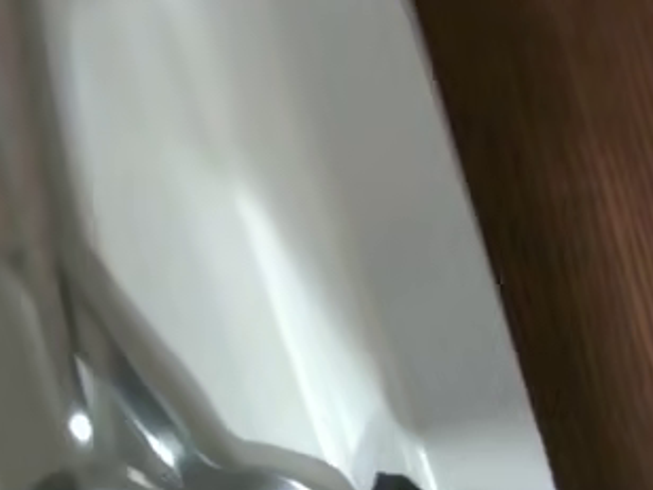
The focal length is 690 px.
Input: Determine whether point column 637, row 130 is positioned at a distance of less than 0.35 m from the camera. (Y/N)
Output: Y
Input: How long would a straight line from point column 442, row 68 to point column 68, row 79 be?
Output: 0.084 m
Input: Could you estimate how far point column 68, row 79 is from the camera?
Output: 0.146 m
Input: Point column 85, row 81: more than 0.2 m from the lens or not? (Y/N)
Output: N
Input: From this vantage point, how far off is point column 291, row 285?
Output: 0.158 m
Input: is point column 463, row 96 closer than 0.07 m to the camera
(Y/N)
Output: N
